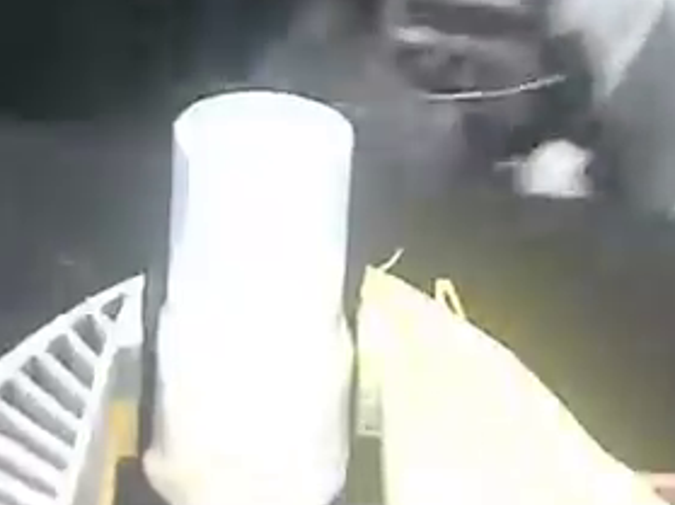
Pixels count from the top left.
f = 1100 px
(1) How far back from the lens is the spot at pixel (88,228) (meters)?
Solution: 0.479 m.
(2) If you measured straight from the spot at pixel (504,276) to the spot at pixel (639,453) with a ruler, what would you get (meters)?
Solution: 0.099 m.
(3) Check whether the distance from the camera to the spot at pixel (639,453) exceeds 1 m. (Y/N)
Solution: N.
